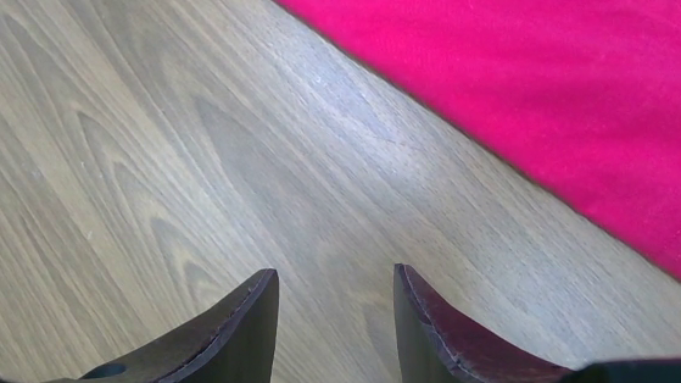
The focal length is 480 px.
**Question for the scene: gripper goes 60 mm ahead in its facing direction — is the cloth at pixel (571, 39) still beyond it?**
Yes.

**Left or right of the gripper: the cloth?**
right

